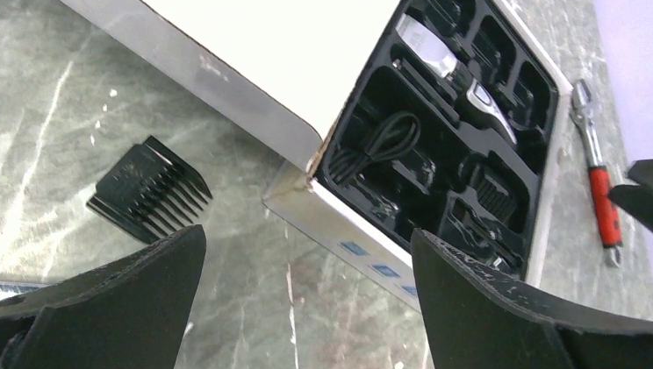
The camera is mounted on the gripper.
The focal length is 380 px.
Along the optical axis, the spot at pixel column 295, row 251 lies beyond the spot at pixel column 92, row 145 by 53 mm.
From the camera's viewpoint, the closer of the spot at pixel column 231, row 194 and the spot at pixel column 560, row 207 is the spot at pixel column 231, row 194.
The camera depth at the spot at pixel column 620, row 221 is 535 mm.
Taking depth into account, the spot at pixel column 312, row 317 and the spot at pixel column 608, row 266 are 448 mm apart.
